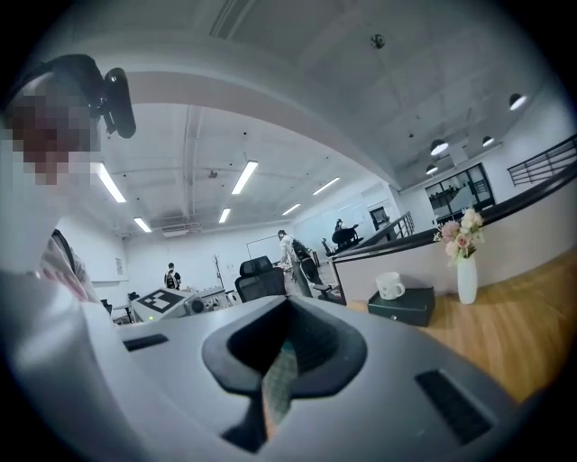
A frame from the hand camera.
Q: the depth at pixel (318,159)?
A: 4.17 metres
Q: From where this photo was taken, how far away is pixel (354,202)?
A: 4.81 metres
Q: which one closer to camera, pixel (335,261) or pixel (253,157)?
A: pixel (335,261)
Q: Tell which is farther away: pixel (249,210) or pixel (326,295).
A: pixel (249,210)
